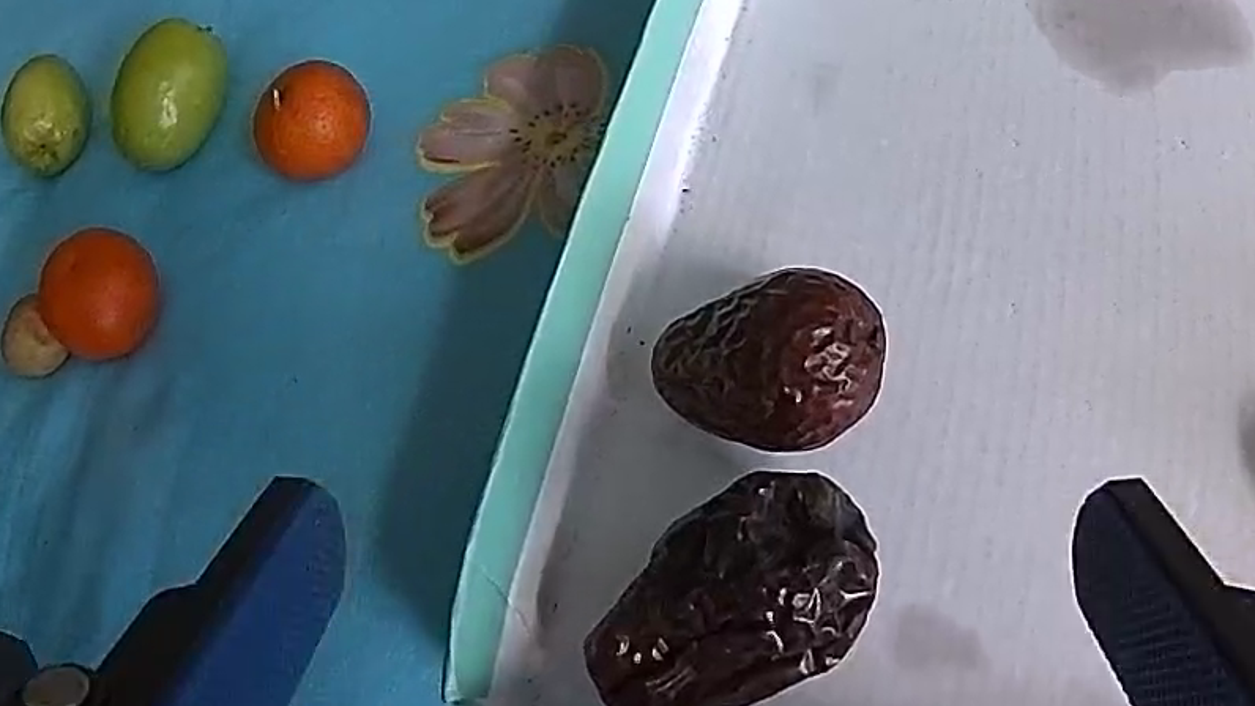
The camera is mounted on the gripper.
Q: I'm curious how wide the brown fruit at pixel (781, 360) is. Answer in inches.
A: 1.7 in
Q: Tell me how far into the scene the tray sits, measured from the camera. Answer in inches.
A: 8.2 in
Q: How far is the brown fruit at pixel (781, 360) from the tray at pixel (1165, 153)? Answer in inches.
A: 4.3 in
